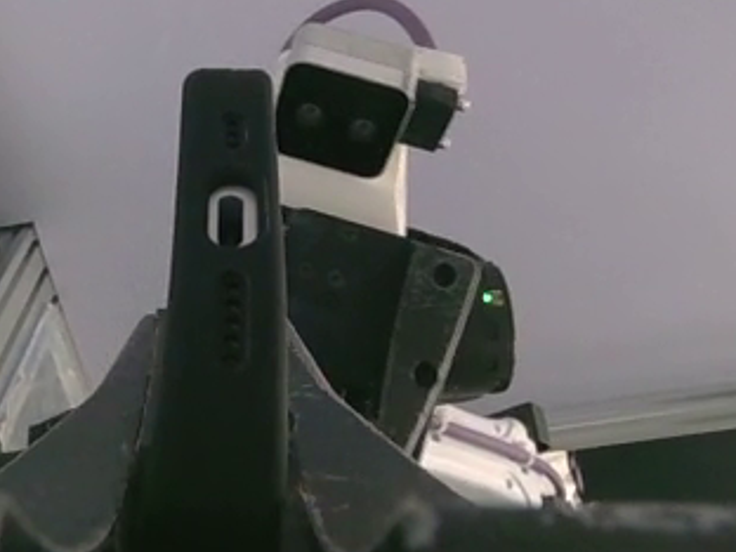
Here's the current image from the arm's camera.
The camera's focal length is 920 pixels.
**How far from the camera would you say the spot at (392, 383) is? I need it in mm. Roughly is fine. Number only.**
274

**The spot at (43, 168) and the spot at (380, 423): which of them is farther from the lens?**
spot at (43, 168)

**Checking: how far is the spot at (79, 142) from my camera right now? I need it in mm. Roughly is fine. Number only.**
762

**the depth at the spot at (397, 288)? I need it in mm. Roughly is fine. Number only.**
297

